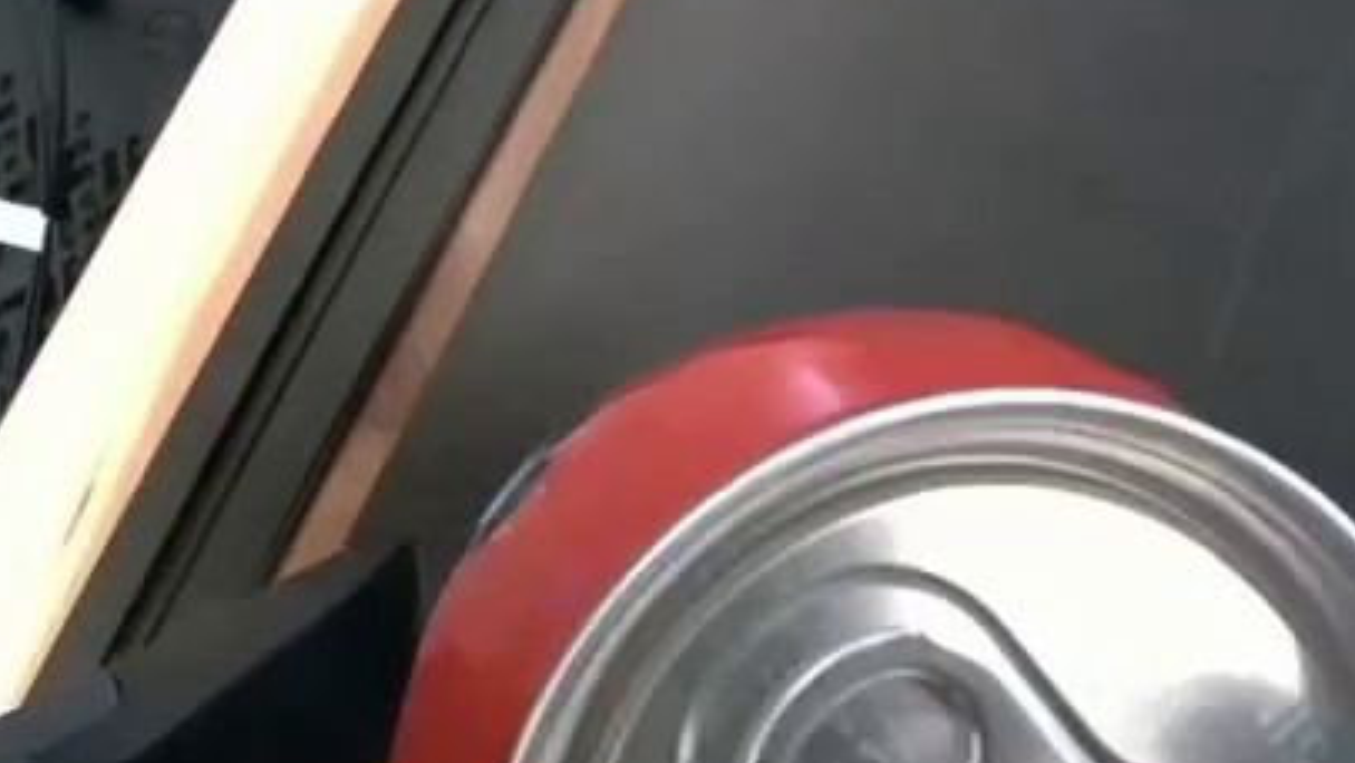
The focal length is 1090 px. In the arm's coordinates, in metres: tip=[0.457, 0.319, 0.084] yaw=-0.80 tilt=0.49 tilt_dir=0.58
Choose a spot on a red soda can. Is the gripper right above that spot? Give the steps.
Red soda can: pixel (951, 630)
Spot straight below the gripper: (790, 598)
Gap right in the image ~ 0.004 m
Gap up in the image ~ -0.001 m
Image right, in the arm's axes = (cos(yaw), sin(yaw)) = (cos(-0.80), sin(-0.80)) = (0.697, -0.717)
Image up, in the arm's axes = (-sin(yaw), cos(yaw)) = (0.717, 0.697)
Move = gap right * image right + gap up * image up = 0.004 * (0.697, -0.717) + (-0.001) * (0.717, 0.697) = (0.002, -0.004) m
Goal = tip + move = (0.457, 0.319) + (0.002, -0.004) = (0.459, 0.315) m
Distance to move = sqrt(0.002**2 + (-0.004)**2) = 0.004 m
Lined up (within 0.02 m)? 0.004 < 0.02, so yes
